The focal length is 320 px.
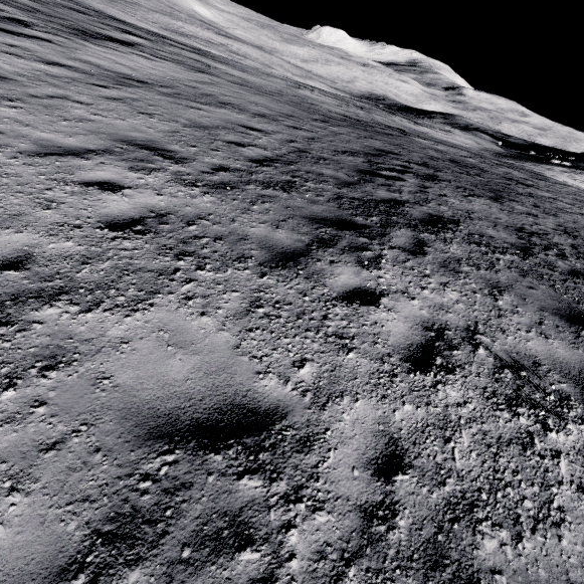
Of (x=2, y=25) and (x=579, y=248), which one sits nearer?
(x=579, y=248)

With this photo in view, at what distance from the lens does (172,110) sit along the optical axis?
8625 mm

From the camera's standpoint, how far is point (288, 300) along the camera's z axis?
3862 millimetres

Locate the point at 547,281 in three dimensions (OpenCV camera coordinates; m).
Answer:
(4.74, -0.19, 6.08)

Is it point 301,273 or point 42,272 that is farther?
point 301,273

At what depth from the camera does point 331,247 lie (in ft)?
16.4

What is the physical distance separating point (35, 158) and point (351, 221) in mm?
5161

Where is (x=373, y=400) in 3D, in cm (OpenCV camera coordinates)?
(78, 104, 313)

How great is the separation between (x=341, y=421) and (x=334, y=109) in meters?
19.8

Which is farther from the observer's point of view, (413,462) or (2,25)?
(2,25)

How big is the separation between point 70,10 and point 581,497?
24.5m

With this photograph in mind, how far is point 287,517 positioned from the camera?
2265 millimetres

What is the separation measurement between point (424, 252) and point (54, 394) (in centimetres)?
537

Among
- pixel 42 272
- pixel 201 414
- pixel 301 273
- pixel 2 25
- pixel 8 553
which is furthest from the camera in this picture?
pixel 2 25

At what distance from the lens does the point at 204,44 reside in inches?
2249

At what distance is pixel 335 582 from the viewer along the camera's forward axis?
207 cm

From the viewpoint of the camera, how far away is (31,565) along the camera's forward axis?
1758 mm

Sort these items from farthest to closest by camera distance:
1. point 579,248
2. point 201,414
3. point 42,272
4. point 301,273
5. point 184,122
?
point 579,248
point 184,122
point 301,273
point 42,272
point 201,414

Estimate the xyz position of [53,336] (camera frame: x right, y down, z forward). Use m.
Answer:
(-2.11, 0.39, 2.81)

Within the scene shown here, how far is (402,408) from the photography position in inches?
124

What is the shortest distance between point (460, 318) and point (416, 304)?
623 millimetres

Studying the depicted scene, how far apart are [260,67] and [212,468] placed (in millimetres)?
74649

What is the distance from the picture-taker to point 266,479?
94.8 inches
